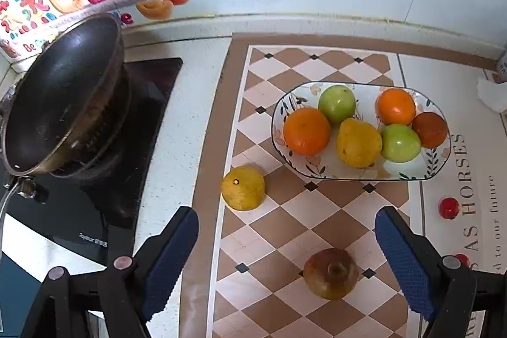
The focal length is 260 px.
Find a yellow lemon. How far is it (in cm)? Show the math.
Location: (242, 188)
Opposite edges: (220, 188), (264, 188)
Apparent size = 264 - 220 = 44 px
Real size: about 5.5 cm
Distance = focal length * real size / apparent size = 260 * 5.5 / 44 = 32.5 cm
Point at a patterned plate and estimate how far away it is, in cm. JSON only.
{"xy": [322, 166], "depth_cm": 35.7}
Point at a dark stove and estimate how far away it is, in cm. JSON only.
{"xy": [88, 213], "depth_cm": 33.5}
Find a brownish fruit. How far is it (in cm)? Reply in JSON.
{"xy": [329, 273], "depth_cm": 25.3}
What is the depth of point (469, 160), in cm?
35.9
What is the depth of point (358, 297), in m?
0.283
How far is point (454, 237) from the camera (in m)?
0.307
